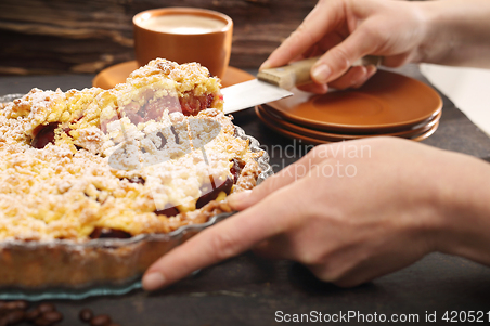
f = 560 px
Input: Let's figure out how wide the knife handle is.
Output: 0.8 in
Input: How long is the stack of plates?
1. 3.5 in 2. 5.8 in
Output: 2
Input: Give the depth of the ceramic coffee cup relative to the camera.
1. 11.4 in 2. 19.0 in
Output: 2
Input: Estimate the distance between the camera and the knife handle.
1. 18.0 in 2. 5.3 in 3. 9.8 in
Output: 1
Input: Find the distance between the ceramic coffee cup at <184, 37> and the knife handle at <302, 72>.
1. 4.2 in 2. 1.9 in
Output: 1
